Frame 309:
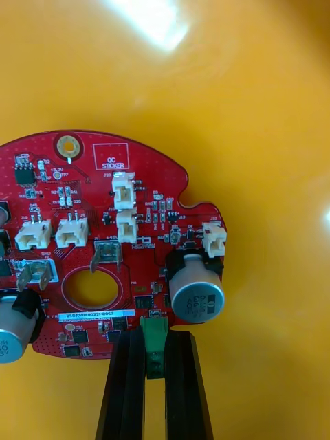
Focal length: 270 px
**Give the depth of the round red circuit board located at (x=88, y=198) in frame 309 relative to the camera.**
8 cm.

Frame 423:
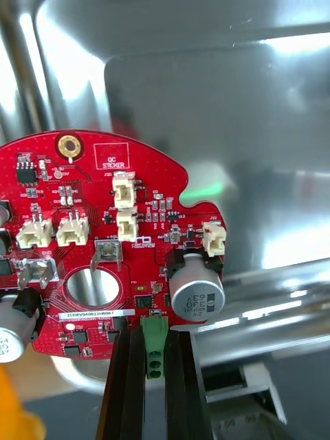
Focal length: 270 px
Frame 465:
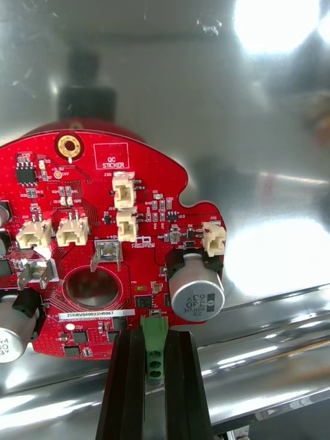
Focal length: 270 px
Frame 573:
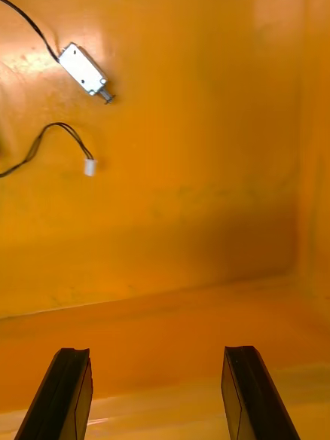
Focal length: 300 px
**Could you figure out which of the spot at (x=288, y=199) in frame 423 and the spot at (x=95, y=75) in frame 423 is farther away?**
The spot at (x=288, y=199) in frame 423.

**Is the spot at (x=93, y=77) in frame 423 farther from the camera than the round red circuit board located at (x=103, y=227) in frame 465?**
Yes.

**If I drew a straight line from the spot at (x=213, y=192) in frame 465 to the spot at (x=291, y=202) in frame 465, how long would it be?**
4 cm.

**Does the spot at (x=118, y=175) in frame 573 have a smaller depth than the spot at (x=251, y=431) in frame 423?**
Yes.

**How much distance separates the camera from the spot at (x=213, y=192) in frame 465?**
12 cm.

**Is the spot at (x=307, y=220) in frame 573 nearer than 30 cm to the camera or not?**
Yes.

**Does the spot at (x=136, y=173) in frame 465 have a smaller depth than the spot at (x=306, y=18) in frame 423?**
Yes.

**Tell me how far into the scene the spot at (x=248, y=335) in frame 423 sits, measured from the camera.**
20 cm.

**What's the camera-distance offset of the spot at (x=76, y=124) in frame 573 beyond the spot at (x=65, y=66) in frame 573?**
2 cm.

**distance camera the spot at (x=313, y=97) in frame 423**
16 cm.

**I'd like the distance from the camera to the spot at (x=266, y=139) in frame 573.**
16 cm.

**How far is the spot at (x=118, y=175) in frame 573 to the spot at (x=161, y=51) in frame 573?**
6 cm.

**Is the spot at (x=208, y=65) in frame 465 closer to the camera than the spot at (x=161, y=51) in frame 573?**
Yes.

